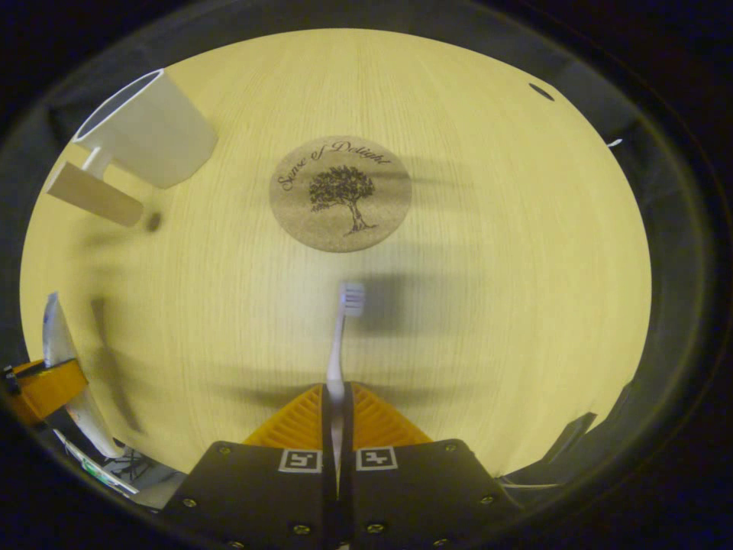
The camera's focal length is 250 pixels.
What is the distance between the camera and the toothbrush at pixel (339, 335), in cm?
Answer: 14.6
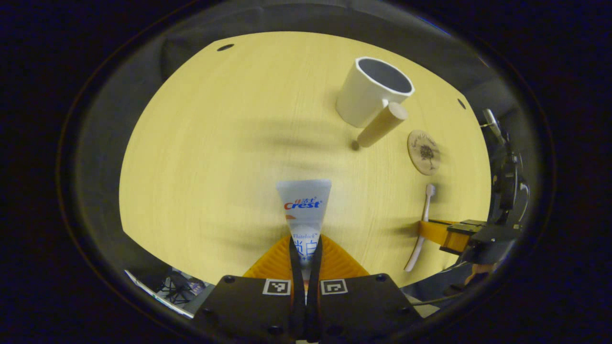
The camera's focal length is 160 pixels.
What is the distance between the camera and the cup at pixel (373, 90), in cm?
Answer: 13.5
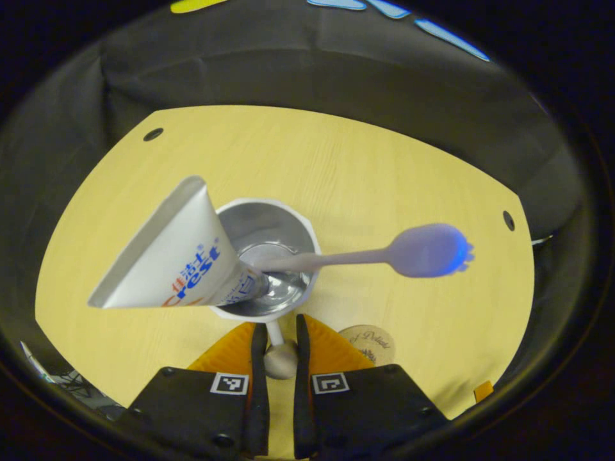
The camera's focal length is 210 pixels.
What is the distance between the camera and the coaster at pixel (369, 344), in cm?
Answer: 20.4
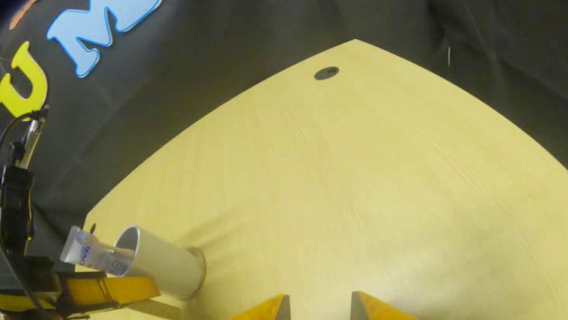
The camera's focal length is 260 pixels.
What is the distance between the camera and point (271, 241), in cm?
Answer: 28.7
